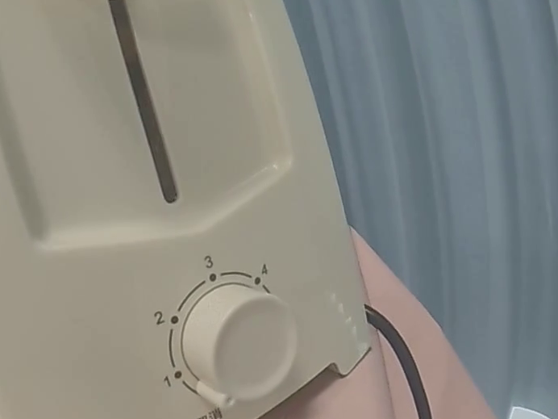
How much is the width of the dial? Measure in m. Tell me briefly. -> Measured across, the dial comes to 0.031 m.
